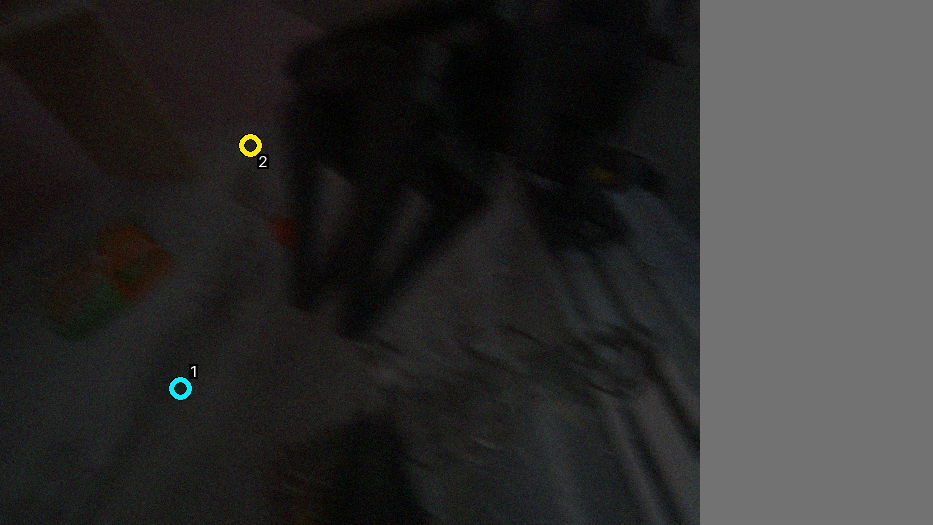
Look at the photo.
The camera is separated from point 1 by 26.3 centimetres.
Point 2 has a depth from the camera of 52.1 centimetres.
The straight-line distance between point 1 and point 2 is 38.7 centimetres.
